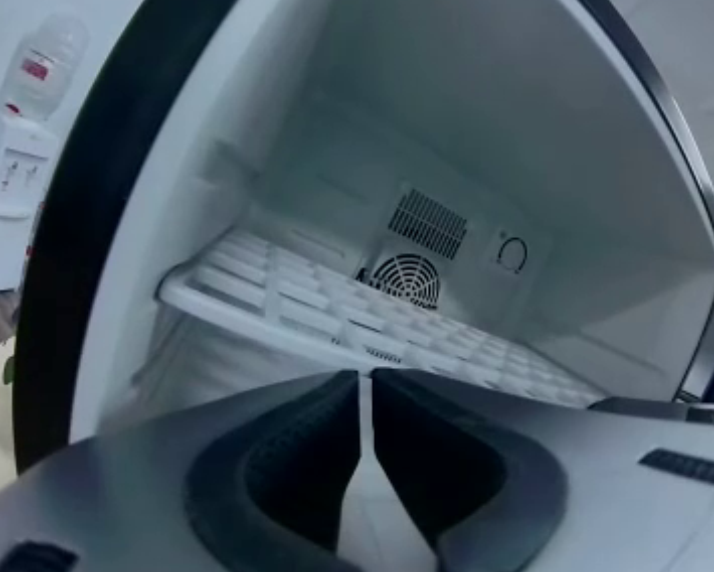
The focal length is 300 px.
Q: Depth estimate for the surface at (473,190), please. Answer in centimeters. No need to be exact.
A: around 30 cm
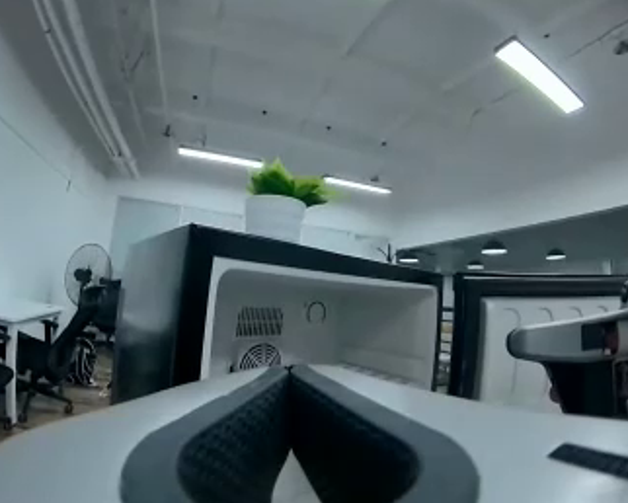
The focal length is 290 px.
Q: Depth estimate for the surface at (527,291), please. Answer in centimeters. No need to be exact.
A: around 41 cm
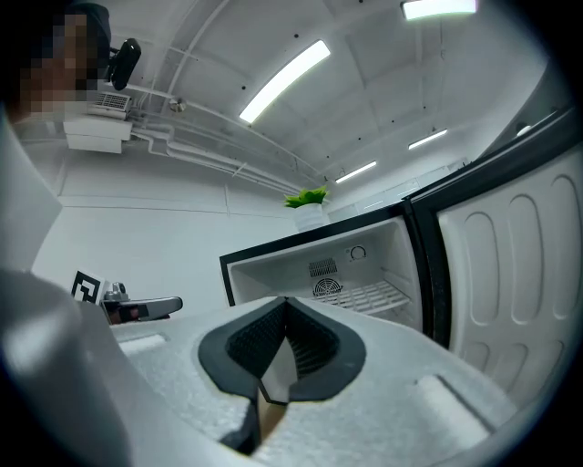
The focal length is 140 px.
Q: Depth estimate for the surface at (292,264), please. Answer in centimeters. No need to be exact.
A: around 47 cm
